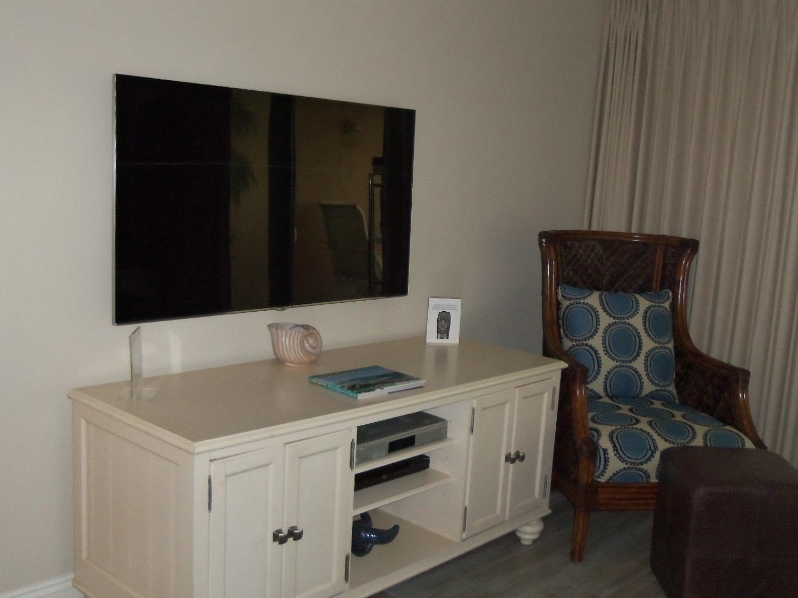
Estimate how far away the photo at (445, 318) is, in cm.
345.3
